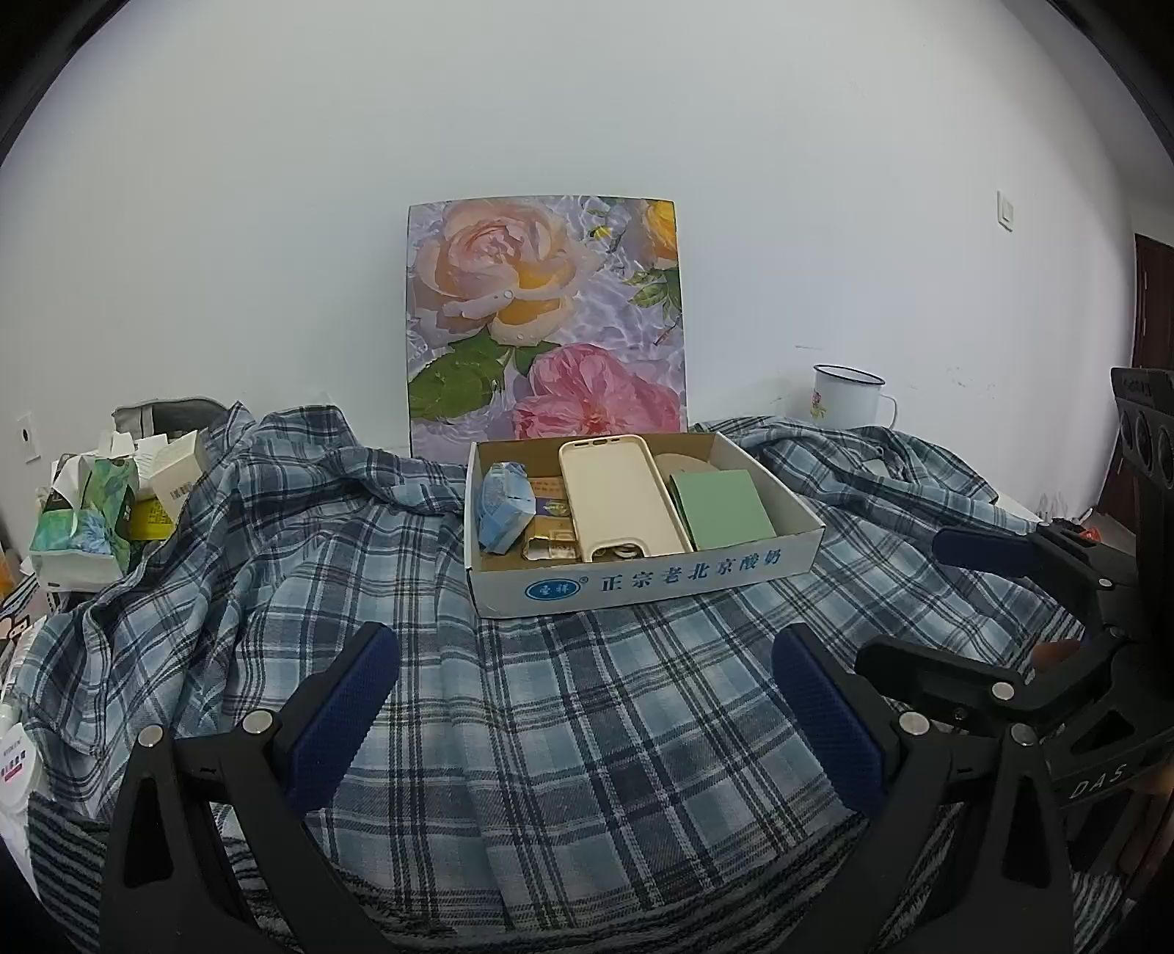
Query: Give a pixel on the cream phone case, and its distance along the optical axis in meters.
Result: (621, 496), 0.332 m
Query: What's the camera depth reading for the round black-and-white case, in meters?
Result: I can't spot any round black-and-white case.
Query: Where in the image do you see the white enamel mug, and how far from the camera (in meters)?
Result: (848, 397), 0.500 m
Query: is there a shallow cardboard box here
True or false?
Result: true
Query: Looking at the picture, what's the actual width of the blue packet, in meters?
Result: 0.042 m
